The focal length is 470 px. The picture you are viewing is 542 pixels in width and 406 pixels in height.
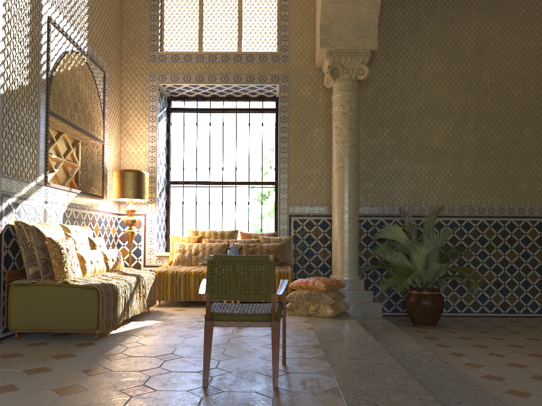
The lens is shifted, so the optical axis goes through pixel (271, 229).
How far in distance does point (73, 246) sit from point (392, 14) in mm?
8742

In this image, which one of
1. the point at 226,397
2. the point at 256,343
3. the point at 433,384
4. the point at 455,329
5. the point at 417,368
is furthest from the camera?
the point at 455,329

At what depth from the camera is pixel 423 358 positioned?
6.14 metres

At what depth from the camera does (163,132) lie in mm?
11448

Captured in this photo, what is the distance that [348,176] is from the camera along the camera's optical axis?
9.86 m

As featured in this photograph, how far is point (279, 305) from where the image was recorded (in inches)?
194

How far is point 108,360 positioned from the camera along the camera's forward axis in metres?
5.18

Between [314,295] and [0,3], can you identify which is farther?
[314,295]

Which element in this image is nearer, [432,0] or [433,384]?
[433,384]

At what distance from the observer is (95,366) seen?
496 centimetres

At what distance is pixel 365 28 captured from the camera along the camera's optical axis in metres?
9.75

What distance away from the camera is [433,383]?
198 inches

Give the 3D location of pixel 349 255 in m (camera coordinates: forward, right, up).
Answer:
(9.82, 1.64, -0.54)

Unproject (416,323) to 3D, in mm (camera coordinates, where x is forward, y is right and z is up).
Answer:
(9304, 2895, -1871)

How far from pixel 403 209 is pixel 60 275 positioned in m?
7.46

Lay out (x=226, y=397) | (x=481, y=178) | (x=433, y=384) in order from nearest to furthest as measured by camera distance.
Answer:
(x=226, y=397) < (x=433, y=384) < (x=481, y=178)

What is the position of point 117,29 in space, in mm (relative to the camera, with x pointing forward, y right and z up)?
(10589, -3462, 4520)

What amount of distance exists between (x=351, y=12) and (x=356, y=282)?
5557 millimetres

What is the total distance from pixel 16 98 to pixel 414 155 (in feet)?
26.5

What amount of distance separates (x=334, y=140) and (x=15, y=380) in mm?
7546

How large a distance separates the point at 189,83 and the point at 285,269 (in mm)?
4924

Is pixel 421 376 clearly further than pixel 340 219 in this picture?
No

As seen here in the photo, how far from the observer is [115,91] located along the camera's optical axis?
10505 mm
